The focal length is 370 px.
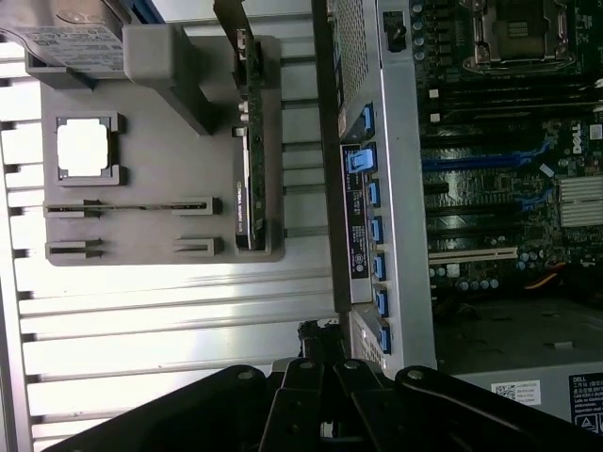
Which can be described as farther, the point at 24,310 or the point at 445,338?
the point at 24,310

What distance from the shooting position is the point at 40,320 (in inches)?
13.72

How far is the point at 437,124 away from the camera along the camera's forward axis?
1.070ft

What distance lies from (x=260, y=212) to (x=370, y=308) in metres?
0.122

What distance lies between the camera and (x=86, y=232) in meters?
0.339

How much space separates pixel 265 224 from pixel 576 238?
0.924 feet

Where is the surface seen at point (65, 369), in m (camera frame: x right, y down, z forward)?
(-0.224, 0.133, 0.350)

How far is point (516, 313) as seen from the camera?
287 mm

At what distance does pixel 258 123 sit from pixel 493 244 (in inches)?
8.93

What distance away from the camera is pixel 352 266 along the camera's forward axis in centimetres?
33.4

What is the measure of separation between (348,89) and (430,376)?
22.2cm

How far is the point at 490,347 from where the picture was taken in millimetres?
222

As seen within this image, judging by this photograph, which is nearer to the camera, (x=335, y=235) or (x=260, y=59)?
(x=260, y=59)

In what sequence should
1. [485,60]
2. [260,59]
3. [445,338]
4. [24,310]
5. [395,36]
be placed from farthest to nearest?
[24,310] > [485,60] > [260,59] > [445,338] > [395,36]

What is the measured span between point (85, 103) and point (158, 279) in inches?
6.88

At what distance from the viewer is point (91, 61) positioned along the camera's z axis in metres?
0.292

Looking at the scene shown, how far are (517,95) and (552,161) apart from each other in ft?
0.221

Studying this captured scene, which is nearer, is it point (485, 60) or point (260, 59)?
point (260, 59)

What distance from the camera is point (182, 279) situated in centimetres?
34.9

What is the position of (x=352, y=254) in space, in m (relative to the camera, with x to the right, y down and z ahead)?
(0.047, 0.022, 0.334)

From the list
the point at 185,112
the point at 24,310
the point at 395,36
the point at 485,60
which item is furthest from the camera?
the point at 24,310

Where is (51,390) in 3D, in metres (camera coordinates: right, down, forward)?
(-0.238, 0.153, 0.351)

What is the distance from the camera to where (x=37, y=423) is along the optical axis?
352mm
